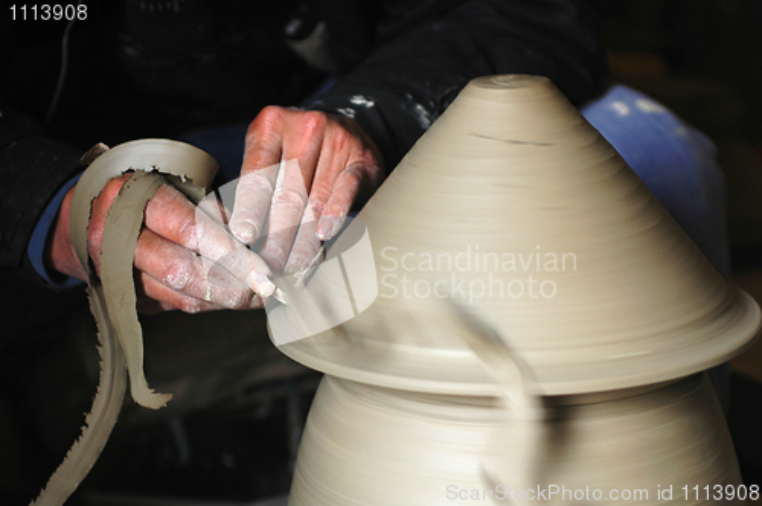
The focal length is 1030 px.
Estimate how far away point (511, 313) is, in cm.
59.7
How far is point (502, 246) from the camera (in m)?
0.608
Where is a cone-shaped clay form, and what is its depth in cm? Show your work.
Position in the image: (526, 259)
Opposite edges: (329, 250), (755, 305)
Size in the image = sqrt((755 - 329)^2 + (305 - 250)^2) = 430 px
Actual size ≈ 25.5 cm
Depth = focal length * actual size / size in the image = 1030 * 25.5 / 430 = 61.1 cm
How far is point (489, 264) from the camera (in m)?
0.605
